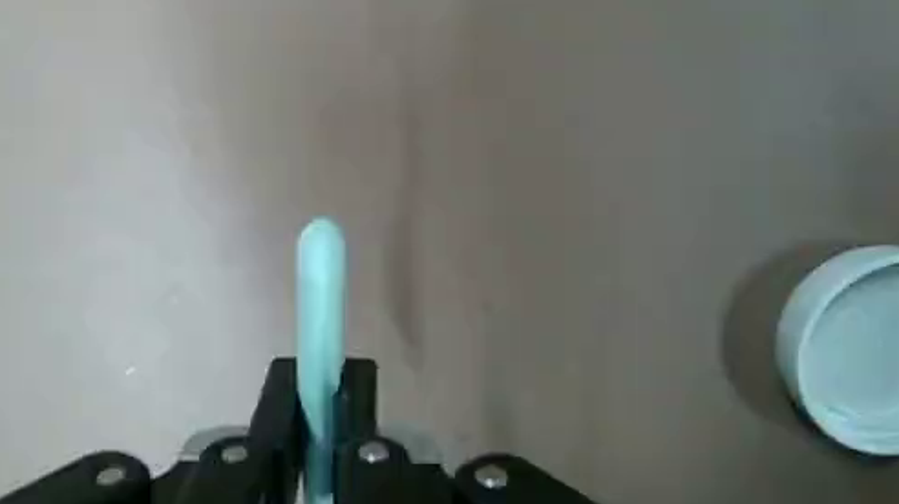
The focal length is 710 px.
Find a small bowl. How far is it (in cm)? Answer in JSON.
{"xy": [861, 325], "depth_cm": 28.7}
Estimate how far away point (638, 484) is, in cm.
30.3
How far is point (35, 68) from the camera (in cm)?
27.3
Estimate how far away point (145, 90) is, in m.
0.274
